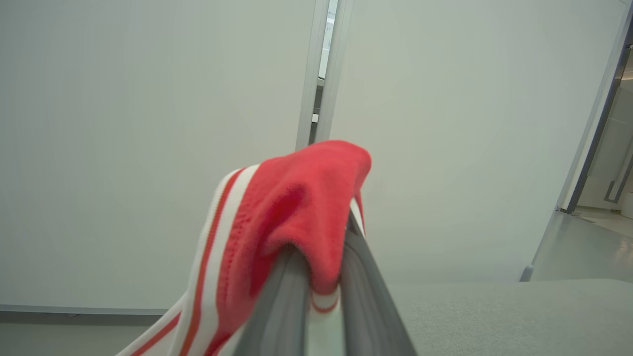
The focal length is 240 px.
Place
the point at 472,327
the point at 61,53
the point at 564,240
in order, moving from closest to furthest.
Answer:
the point at 472,327, the point at 61,53, the point at 564,240

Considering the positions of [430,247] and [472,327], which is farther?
[430,247]

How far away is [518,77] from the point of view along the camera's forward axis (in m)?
0.72

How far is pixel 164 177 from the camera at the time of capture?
0.59m

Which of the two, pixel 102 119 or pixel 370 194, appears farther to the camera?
pixel 370 194

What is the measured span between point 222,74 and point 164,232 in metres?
0.42

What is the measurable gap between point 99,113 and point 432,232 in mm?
964

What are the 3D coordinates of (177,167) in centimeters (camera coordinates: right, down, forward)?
(-33.8, -2.4, 58.7)

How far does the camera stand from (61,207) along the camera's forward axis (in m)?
0.55

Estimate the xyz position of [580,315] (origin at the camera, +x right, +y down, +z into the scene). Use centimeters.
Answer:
(51.6, 26.9, 43.9)

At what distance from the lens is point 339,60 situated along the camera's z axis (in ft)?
1.99

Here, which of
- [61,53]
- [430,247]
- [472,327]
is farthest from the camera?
[430,247]

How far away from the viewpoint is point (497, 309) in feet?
1.44

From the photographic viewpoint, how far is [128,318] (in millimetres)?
689

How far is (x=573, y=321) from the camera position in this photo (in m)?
0.42

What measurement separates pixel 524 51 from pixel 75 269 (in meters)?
1.39

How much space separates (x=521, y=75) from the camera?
719 mm

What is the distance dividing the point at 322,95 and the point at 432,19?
357mm

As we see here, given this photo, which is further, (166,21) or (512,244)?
(512,244)

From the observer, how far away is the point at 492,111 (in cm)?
72.8

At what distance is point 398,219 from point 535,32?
69.8 cm

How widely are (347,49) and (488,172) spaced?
23.65 inches

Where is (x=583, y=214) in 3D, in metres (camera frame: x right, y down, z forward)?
(3.472, 0.481, 2.977)
